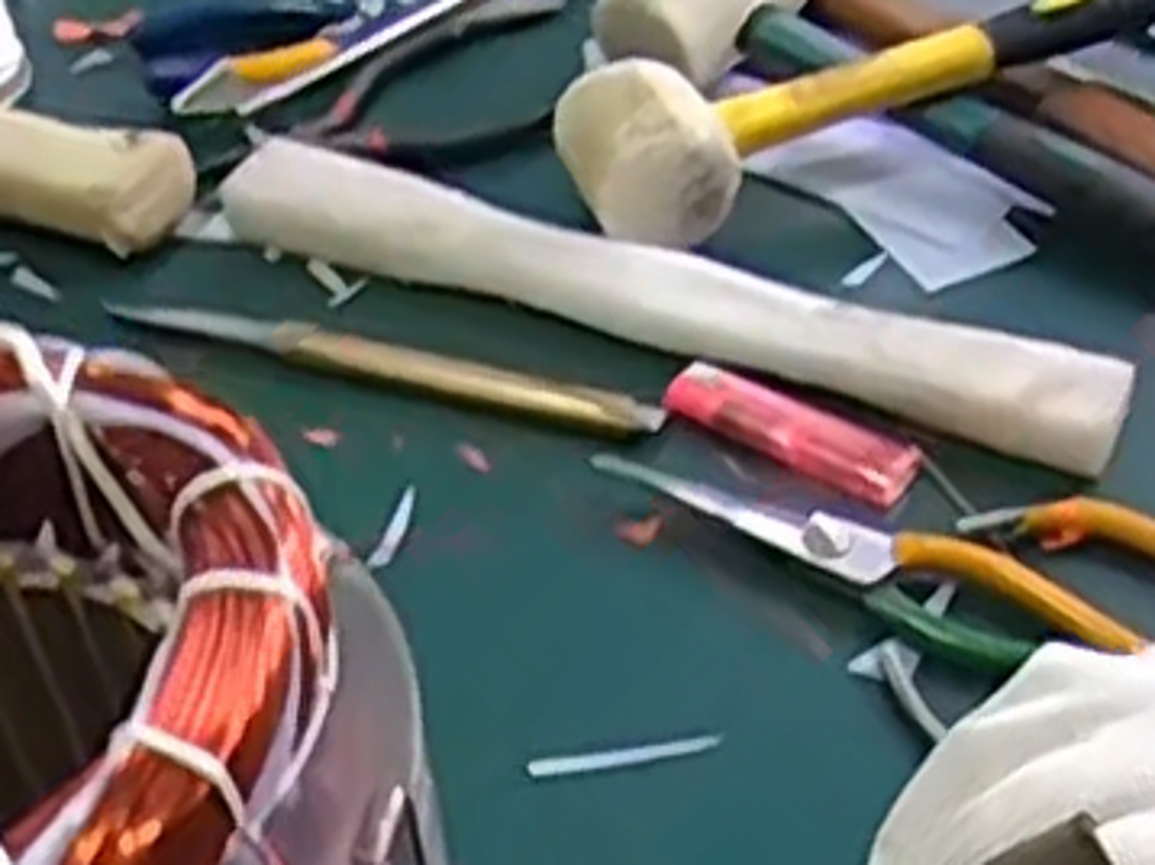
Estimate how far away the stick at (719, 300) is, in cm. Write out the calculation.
Endpoints: (223, 185), (1123, 421)
Actual span ≈ 29.0 cm
Span in the image = sqrt((1123 - 223)^2 + (421 - 185)^2) = 930 px
Focal length ≈ 1840 px
Depth = focal length * actual span / span in the image = 1840 * 29.0 / 930 = 57.4 cm
